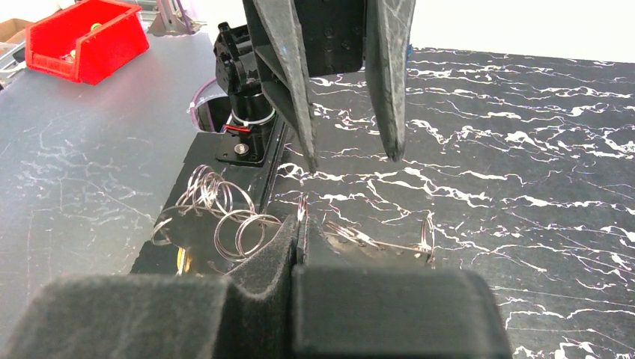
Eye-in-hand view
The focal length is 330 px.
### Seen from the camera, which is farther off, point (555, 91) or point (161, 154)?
point (555, 91)

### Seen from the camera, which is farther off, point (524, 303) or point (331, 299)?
point (524, 303)

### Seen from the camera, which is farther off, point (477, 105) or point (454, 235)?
point (477, 105)

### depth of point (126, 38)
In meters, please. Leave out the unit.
0.591

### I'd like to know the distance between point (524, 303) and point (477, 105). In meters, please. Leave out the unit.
0.335

